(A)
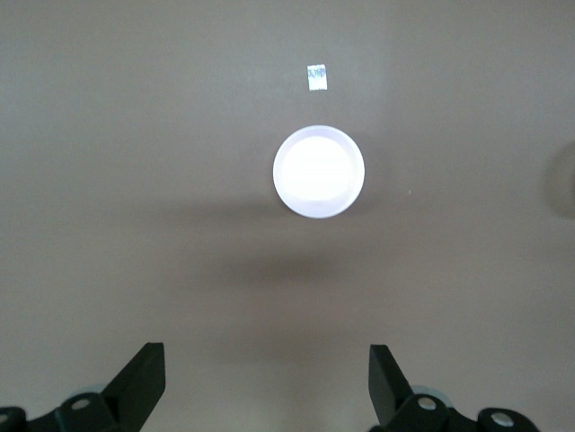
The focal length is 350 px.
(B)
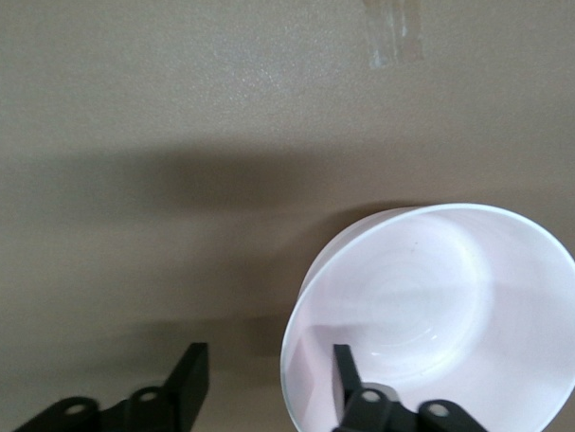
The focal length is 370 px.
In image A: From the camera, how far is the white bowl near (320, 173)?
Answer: I'd estimate 487 millimetres.
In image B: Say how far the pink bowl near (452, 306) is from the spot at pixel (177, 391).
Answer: I get 126 millimetres.
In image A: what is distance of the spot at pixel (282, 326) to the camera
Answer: Roughly 552 millimetres.
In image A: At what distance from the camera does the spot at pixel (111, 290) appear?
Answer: Roughly 531 millimetres.
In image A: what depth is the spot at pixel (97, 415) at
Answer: That's 98 millimetres.
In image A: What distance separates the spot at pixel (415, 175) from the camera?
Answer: Depth: 501 millimetres.
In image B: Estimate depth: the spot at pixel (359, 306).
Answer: It's about 167 millimetres away.
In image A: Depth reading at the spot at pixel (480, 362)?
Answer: Roughly 577 millimetres from the viewpoint.
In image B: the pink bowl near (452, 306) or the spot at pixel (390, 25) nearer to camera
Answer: The spot at pixel (390, 25).
